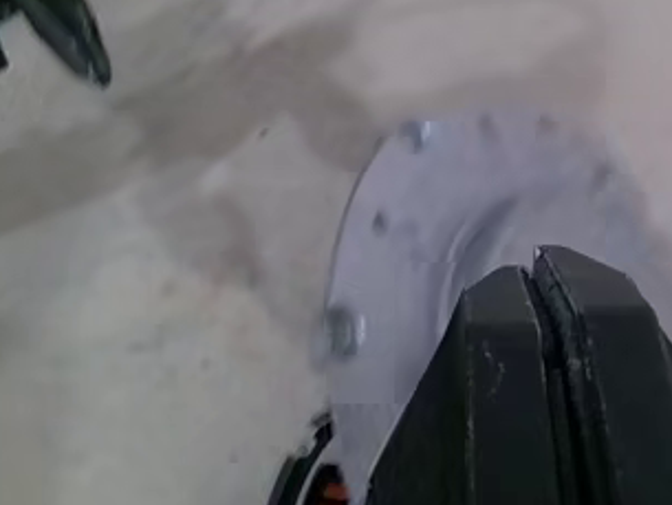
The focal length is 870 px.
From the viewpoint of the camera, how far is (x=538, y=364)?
0.229 feet

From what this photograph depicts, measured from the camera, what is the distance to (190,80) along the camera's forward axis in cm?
41.6

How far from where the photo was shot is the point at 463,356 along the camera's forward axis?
7.2cm

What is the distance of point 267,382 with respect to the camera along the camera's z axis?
0.892 ft

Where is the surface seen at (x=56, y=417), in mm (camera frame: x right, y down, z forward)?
(-91, 54, 304)

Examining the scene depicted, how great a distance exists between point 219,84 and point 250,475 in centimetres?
20.6

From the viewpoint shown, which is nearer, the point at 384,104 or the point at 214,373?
the point at 214,373

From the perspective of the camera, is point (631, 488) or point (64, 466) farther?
point (64, 466)

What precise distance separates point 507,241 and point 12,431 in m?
0.234

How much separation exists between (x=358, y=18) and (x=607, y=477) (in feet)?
1.146

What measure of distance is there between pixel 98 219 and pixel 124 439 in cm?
11.8

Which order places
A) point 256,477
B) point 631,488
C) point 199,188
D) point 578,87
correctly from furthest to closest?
point 199,188 > point 578,87 > point 256,477 > point 631,488

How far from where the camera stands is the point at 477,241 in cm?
12.7

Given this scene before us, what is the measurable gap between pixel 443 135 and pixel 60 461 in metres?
0.207

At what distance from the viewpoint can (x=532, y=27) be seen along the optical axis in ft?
1.089

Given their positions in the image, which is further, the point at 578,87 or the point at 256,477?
the point at 578,87

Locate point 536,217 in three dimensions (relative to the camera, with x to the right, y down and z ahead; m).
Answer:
(0.029, -0.005, 0.125)

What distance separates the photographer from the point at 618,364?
0.068 meters

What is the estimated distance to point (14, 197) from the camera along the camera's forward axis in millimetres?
412

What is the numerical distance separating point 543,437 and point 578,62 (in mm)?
265

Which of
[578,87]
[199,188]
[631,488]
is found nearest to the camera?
[631,488]

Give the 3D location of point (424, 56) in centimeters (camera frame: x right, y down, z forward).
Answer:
(3.6, -7.9, 34.9)

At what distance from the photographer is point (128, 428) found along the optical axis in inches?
11.23
